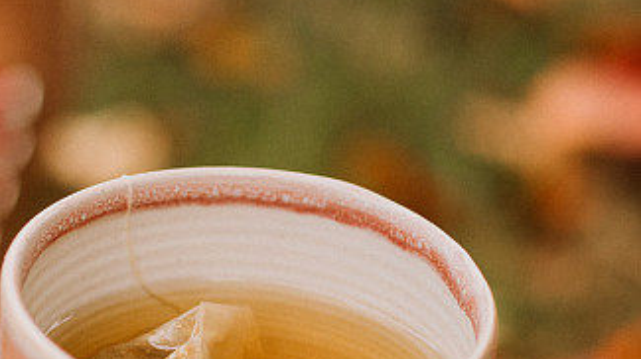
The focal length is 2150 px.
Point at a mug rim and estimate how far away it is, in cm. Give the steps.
Pixel: (261, 194)
Edges: (0, 273), (494, 324)
Span in the image = √((494 − 0)² + (324 − 273)²) = 497 px
True span ≈ 8.5 cm
Depth = focal length × true span / span in the image = 2150 × 8.5 / 497 = 36.8 cm
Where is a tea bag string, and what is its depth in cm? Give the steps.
Pixel: (135, 253)
Edges: (121, 178), (160, 306)
Span in the image = √((160 − 121)² + (306 − 178)²) = 134 px
True span ≈ 2.4 cm
Depth = focal length × true span / span in the image = 2150 × 2.4 / 134 = 38.5 cm
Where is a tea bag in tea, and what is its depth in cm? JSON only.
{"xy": [186, 352], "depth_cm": 38.0}
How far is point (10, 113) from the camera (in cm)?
80.0
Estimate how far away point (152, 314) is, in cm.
40.0
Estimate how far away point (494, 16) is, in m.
0.965
